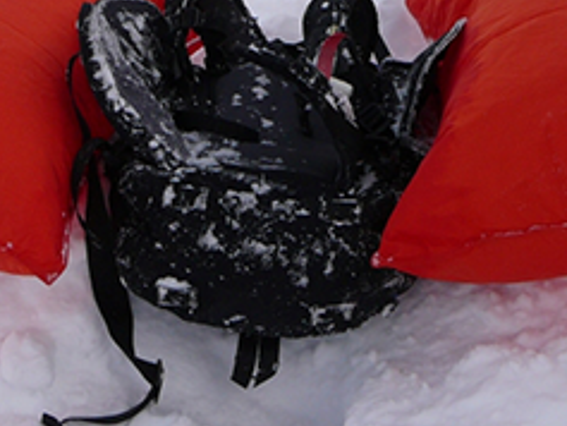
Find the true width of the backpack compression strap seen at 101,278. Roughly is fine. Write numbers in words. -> Twenty-five millimetres.
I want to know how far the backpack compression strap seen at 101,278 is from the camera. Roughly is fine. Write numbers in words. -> One thousand seventy millimetres.
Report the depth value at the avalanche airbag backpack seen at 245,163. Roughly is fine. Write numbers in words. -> One thousand eighty-five millimetres.
